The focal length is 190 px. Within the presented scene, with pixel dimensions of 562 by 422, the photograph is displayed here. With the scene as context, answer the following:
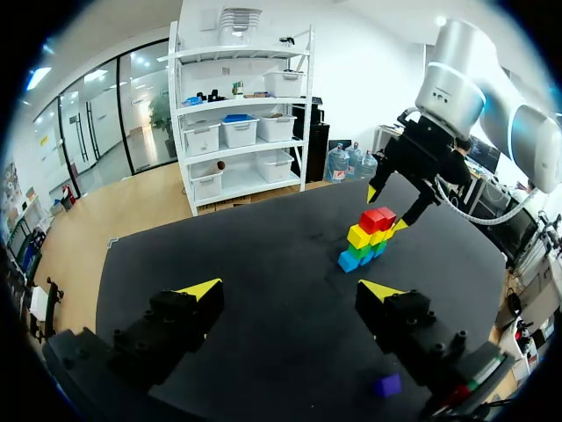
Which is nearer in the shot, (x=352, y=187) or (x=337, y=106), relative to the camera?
(x=352, y=187)

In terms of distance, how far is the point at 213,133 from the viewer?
1234mm

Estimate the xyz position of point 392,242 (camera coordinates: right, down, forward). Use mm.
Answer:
(257, 68, 404)

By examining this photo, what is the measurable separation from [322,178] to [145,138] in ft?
9.485

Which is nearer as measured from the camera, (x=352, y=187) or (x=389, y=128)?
(x=352, y=187)

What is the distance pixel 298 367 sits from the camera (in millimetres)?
194

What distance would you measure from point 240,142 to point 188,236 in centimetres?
118.5

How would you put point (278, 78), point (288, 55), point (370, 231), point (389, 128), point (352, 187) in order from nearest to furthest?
point (370, 231) < point (352, 187) < point (278, 78) < point (288, 55) < point (389, 128)

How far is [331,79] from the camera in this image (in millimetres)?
1720

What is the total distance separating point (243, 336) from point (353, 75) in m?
2.620

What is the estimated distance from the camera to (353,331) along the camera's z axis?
0.782 ft

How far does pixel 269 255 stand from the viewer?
1.193ft

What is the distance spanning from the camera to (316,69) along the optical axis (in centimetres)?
159.9

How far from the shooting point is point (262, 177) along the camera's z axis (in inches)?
71.56

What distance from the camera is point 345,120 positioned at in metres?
2.100

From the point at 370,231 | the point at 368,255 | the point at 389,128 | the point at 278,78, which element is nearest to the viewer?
the point at 370,231

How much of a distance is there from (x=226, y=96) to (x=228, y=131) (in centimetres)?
54.3

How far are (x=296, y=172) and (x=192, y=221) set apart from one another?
5.434ft

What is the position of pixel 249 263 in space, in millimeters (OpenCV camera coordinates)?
(-77, 94, 345)

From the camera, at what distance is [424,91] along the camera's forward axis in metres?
0.152

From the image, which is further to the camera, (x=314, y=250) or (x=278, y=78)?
(x=278, y=78)

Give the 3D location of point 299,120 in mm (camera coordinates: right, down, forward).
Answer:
(108, -966, 1730)

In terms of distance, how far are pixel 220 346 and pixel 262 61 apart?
6.798 ft
